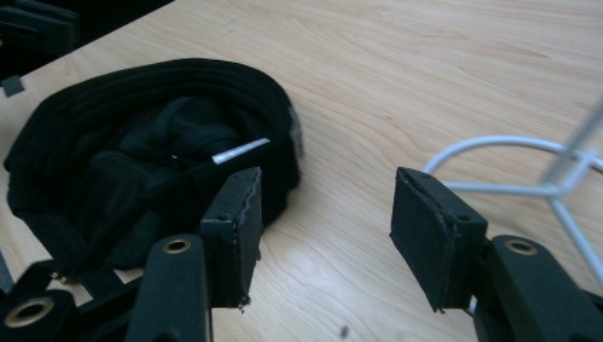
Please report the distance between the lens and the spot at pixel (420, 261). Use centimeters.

Approximately 8.5 centimeters.

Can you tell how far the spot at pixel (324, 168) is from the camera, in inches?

It's about 8.9 inches away.

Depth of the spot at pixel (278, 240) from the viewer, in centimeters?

19.5 centimeters from the camera.

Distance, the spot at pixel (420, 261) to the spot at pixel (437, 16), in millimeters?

Roughly 345 millimeters in a straight line.

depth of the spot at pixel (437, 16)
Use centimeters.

The depth is 34.2 centimeters.

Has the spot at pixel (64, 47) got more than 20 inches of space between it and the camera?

No.

